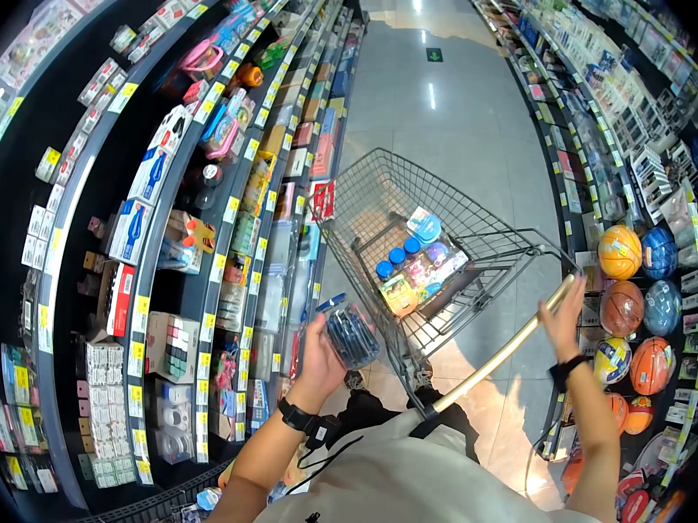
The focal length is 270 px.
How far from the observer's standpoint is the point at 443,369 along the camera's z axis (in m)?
1.25

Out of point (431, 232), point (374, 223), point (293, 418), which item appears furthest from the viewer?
point (374, 223)

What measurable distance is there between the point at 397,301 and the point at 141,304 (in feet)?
2.77

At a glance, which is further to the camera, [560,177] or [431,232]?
[560,177]

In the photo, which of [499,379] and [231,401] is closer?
[231,401]

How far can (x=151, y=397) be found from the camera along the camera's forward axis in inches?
22.66

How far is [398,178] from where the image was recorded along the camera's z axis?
1.03 m

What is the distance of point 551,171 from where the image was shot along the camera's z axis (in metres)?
1.26

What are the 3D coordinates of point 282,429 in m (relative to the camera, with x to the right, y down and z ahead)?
(-0.104, 0.266, 0.357)

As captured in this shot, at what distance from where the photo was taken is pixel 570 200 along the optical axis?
1131 millimetres

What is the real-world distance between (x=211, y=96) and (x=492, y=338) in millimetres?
1616

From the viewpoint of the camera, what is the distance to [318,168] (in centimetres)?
143.7

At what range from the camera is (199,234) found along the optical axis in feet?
2.28

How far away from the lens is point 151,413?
0.55m

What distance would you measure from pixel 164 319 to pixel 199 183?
0.45 meters

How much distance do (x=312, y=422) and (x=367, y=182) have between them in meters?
0.92

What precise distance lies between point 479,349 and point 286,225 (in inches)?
45.46

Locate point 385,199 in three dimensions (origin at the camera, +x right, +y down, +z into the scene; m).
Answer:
(0.158, -0.271, 1.155)

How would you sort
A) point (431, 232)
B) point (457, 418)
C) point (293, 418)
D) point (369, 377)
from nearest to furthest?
point (293, 418) < point (457, 418) < point (431, 232) < point (369, 377)

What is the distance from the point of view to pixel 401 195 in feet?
3.69

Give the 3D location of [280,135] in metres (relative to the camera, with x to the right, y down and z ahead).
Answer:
(-0.290, -0.534, 1.025)

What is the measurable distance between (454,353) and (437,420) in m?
0.86

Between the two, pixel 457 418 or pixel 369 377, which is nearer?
pixel 457 418
